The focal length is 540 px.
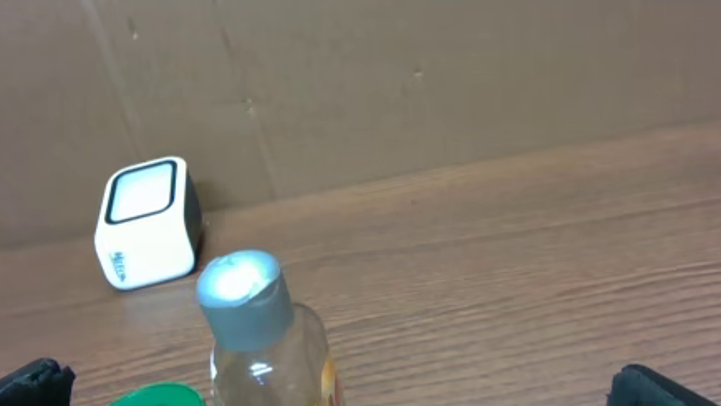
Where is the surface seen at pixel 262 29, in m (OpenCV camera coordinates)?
(-0.105, -0.187, 0.571)

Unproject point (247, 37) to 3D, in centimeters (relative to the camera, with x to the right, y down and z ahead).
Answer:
(-12.2, -17.9, 57.6)

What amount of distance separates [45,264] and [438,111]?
496 mm

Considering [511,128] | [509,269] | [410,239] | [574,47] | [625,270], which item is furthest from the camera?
[511,128]

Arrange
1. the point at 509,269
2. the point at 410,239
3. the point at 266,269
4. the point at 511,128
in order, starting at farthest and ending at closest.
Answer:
1. the point at 511,128
2. the point at 410,239
3. the point at 509,269
4. the point at 266,269

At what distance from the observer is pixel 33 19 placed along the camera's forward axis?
580mm

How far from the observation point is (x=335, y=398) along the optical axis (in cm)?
21.2

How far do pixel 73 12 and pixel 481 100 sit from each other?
1.498 ft

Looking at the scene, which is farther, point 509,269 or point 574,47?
point 574,47

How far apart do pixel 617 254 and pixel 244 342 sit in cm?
33.2

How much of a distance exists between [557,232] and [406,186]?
0.632 ft

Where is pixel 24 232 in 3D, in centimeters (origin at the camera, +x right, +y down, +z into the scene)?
(-45.0, 4.0, 70.9)

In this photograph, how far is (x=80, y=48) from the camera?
0.592 m

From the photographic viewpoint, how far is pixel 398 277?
0.455 m

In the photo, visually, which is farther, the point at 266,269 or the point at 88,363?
the point at 88,363

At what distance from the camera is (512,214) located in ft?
1.647

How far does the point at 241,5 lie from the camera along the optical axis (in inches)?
22.11

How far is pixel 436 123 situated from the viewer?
0.608 m

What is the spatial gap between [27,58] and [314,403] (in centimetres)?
59.0

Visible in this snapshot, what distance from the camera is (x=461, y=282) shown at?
0.429 meters

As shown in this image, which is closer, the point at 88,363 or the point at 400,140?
the point at 88,363

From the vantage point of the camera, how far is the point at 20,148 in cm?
65.3

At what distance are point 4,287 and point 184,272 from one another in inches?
9.60
